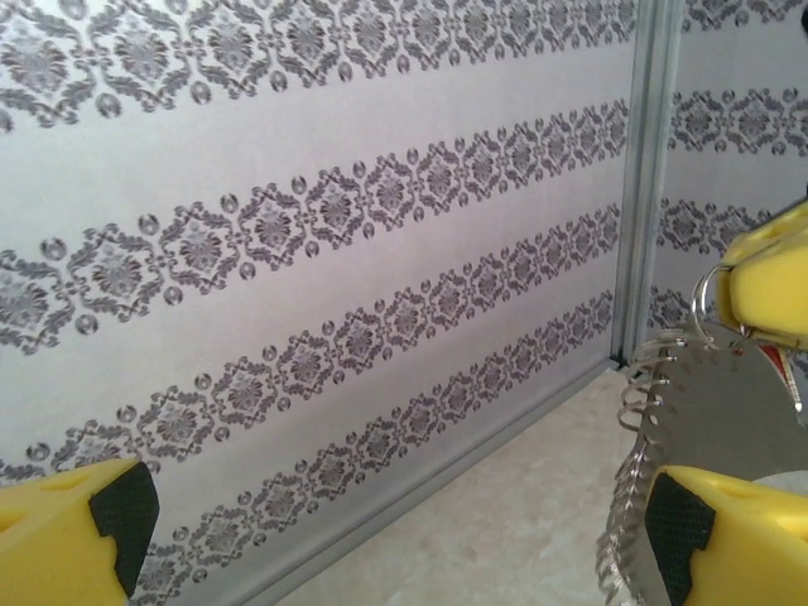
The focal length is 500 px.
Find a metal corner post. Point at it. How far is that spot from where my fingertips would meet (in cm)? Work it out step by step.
Where the fingertips would meet: at (399, 488), depth: about 9.4 cm
Metal corner post: at (654, 56), depth: about 60.6 cm
Ahead = object depth - fingertip depth = 60.6 - 9.4 = 51.2 cm
Right of the fingertips: about 31.9 cm
Down from the fingertips: about -34.4 cm
Total distance = sqrt(ahead^2 + right^2 + down^2) = sqrt(51.2^2 + 31.9^2 + (-34.4)^2) = 69.4 cm
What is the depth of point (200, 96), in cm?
34.5
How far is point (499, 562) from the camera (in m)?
0.483
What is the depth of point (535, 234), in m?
0.606
